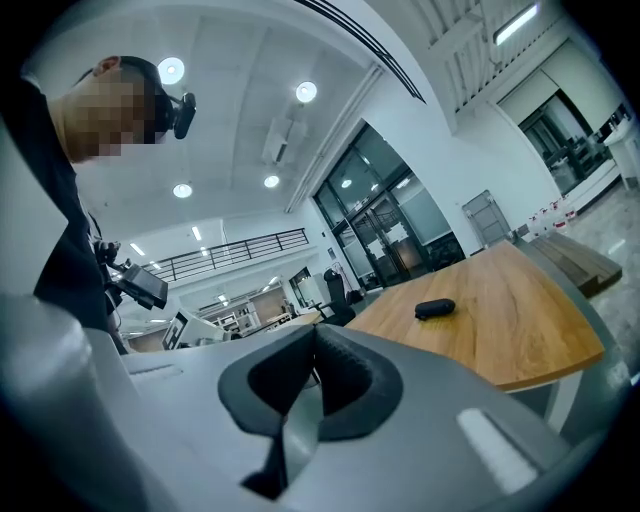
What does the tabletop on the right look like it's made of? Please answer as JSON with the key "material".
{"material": "wood"}

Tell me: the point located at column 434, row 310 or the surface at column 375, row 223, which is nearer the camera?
point located at column 434, row 310

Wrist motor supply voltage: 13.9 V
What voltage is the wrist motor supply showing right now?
The wrist motor supply is showing 13.9 V.

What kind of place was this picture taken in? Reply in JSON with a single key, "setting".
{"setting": "indoor office or workshop"}

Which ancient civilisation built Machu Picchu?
Machu Picchu was built by the Inca in the 15th century.

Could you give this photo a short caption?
Gripper's view of a bright, high-ceilinged workspace

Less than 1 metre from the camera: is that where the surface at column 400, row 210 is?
No

